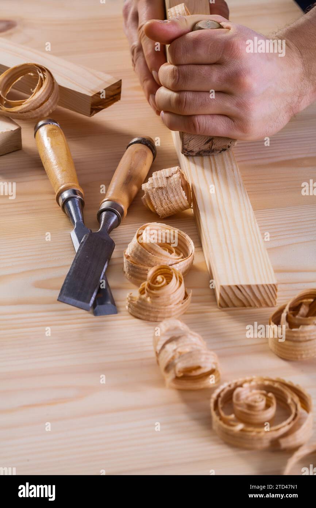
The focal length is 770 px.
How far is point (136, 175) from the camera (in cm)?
79.9
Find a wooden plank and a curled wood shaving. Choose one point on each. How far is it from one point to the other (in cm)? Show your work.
Wooden plank: at (228, 231), depth ≈ 74.1 cm
Curled wood shaving: at (260, 410), depth ≈ 61.6 cm
Offset across the image ≈ 14.7 cm
Depth offset = 74.1 − 61.6 = 12.5 cm
Total distance = √(offset across the image² + depth offset²) = √(14.7² + 12.5²) = 19.3 cm
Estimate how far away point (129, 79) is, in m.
0.982
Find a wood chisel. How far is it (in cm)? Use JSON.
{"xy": [69, 194], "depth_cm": 77.3}
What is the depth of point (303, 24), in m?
0.868
